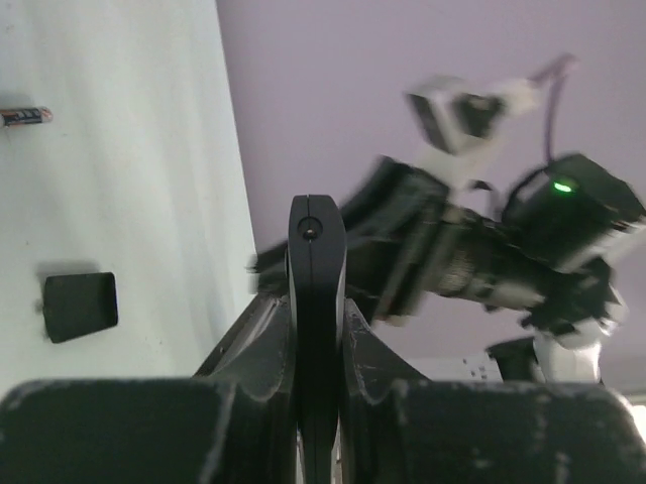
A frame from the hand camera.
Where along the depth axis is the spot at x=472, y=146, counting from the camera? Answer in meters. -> Around 0.237 m.
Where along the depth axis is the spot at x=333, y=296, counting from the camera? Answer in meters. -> Around 0.091 m.
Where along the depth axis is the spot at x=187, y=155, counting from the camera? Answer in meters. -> Around 0.462 m.
